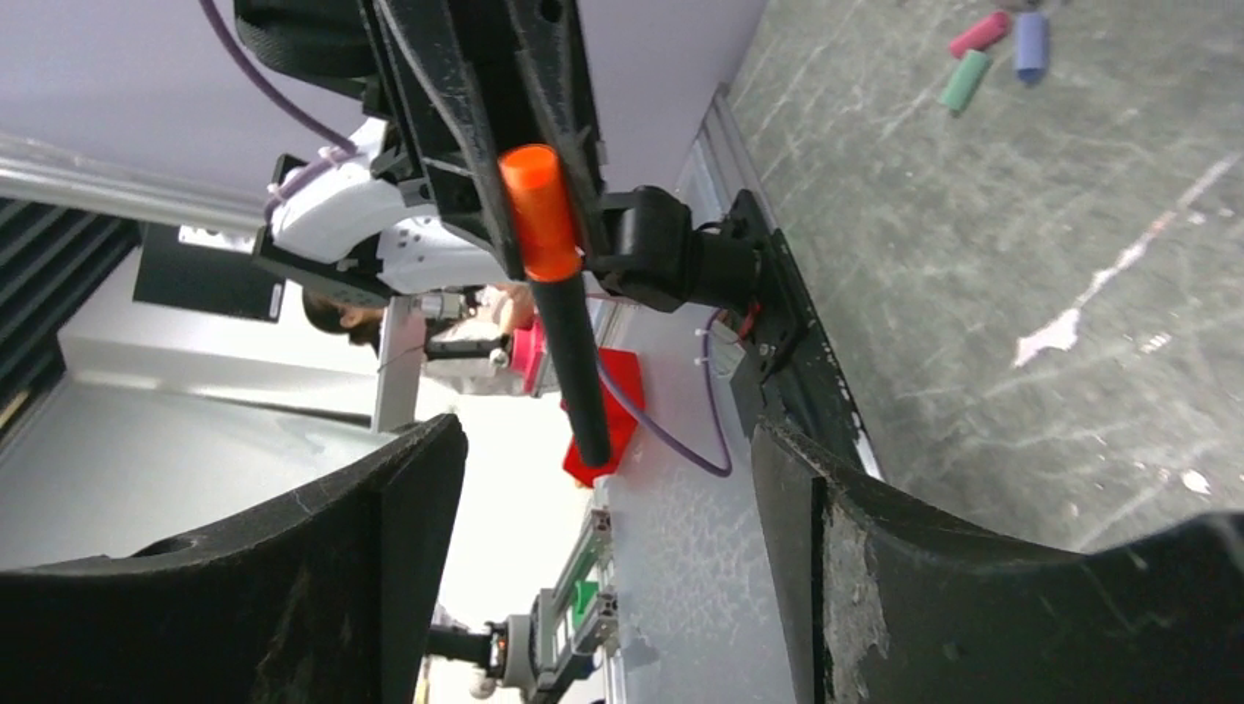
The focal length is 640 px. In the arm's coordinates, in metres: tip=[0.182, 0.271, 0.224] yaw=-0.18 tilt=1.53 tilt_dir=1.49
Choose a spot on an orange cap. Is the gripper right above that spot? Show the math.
Orange cap: pixel (536, 213)
Spot straight below the gripper: (1232, 529)
Offset right in the image ~ 0.005 m (measured parallel to the ground, though from here the point appears left of the landing spot)
Offset up in the image ~ 0.059 m
Image right, in the arm's axes = (cos(yaw), sin(yaw)) = (cos(-0.18), sin(-0.18)) = (0.984, -0.179)
Image up, in the arm's axes = (-sin(yaw), cos(yaw)) = (0.179, 0.984)
Move = offset right * image right + offset up * image up = 0.005 * (0.984, -0.179) + 0.059 * (0.179, 0.984) = (0.015, 0.057) m
New position = tip + move = (0.182, 0.271) + (0.015, 0.057) = (0.197, 0.328) m
Distance to move = sqrt(0.015**2 + 0.057**2) = 0.059 m
Lined up (within 0.02 m)? 0.059 >= 0.02, so no
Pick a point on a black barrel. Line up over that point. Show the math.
Black barrel: pixel (575, 374)
Spot straight below the gripper: (1232, 529)
Offset right in the image ~ -0.038 m
Offset up in the image ~ 0.037 m
Image right, in the arm's axes = (cos(yaw), sin(yaw)) = (cos(-0.18), sin(-0.18)) = (0.984, -0.179)
Image up, in the arm's axes = (-sin(yaw), cos(yaw)) = (0.179, 0.984)
Move = offset right * image right + offset up * image up = -0.038 * (0.984, -0.179) + 0.037 * (0.179, 0.984) = (-0.031, 0.043) m
New position = tip + move = (0.182, 0.271) + (-0.031, 0.043) = (0.151, 0.314) m
Distance to move = sqrt((-0.031)**2 + 0.043**2) = 0.053 m
Already lined up (within 0.02 m)? 0.053 >= 0.02, so no
